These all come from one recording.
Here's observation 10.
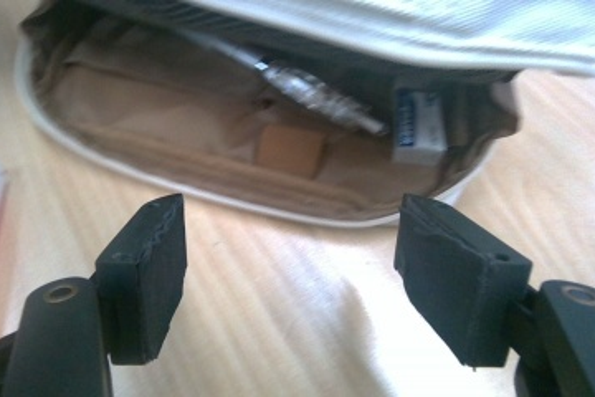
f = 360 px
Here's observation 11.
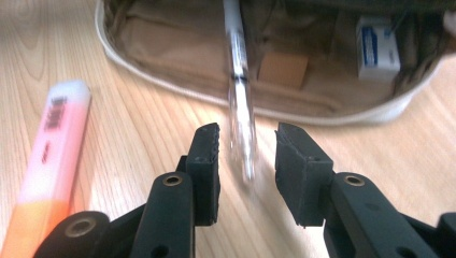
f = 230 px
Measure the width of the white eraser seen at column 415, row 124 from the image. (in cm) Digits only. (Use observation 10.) 1.9
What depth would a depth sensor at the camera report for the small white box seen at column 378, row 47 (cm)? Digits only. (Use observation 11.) 13.5
